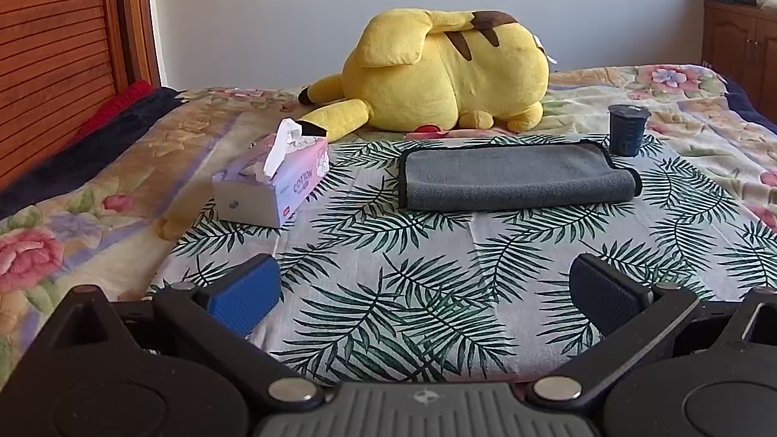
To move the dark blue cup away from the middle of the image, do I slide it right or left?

Right

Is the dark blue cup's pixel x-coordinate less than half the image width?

No

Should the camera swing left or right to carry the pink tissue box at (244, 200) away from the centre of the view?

Right

